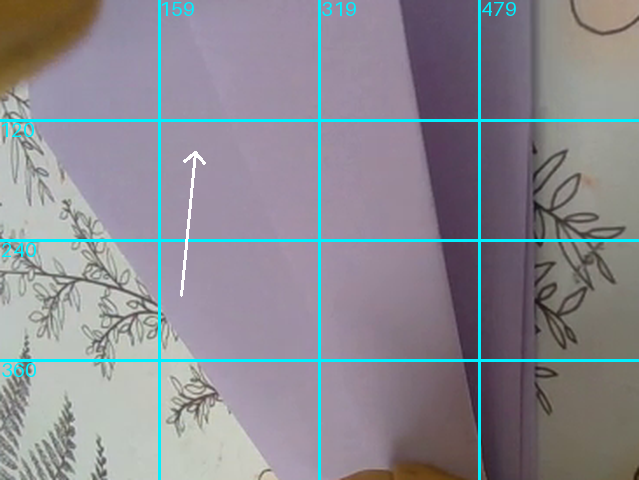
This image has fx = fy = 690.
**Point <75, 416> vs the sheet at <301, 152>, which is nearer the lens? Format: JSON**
{"value": "sheet at <301, 152>"}

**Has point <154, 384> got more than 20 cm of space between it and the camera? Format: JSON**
{"value": false}

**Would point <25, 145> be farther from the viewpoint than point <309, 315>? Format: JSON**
{"value": true}

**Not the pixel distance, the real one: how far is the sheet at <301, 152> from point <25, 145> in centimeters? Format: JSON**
{"value_cm": 7.7}

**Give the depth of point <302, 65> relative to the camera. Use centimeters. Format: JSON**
{"value_cm": 9.1}

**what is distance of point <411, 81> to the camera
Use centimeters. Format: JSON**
{"value_cm": 8.1}

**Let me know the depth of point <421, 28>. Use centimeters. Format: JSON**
{"value_cm": 7.8}

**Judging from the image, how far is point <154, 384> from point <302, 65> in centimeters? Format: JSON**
{"value_cm": 6.9}

